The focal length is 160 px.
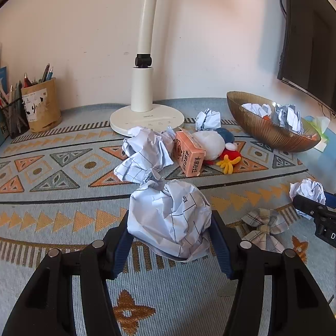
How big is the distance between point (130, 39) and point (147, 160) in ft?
1.062

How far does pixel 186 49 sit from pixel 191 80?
0.299ft

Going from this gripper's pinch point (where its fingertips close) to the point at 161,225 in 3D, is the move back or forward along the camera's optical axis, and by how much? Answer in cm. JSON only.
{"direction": "back", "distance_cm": 4.2}

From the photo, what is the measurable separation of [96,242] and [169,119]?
0.277 meters

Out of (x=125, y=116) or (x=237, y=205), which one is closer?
(x=237, y=205)

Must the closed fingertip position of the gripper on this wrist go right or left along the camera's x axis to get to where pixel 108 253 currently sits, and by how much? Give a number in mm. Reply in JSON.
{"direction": "left", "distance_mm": 32}

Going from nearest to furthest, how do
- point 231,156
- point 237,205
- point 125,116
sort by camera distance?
point 237,205 → point 231,156 → point 125,116

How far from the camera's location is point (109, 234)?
82 mm

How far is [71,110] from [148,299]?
1.452 ft

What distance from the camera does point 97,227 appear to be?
14.3 centimetres

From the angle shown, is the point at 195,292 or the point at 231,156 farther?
the point at 231,156

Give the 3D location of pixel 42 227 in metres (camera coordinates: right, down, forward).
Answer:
(-0.142, 0.065, 0.128)

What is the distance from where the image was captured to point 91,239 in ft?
0.430

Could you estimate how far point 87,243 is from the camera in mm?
127

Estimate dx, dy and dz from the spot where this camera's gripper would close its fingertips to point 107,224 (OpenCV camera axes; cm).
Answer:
(-6.4, 1.8, 1.7)

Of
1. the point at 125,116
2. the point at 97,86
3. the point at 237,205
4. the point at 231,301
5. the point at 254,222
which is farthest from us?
the point at 97,86

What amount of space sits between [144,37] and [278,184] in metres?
0.365

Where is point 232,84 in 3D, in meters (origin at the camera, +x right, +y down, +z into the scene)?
(0.190, -0.252, 0.400)

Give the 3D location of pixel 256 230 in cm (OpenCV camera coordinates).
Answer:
(9.0, 6.2, 13.3)

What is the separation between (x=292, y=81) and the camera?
0.300 m

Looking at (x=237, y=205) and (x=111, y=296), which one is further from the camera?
(x=237, y=205)

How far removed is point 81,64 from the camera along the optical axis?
0.945 feet

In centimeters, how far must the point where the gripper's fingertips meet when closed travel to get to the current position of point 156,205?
4.1

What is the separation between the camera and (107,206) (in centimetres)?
16.3

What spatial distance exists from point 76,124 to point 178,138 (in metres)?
0.258

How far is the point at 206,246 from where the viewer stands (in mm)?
94

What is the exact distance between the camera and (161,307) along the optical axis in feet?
0.295
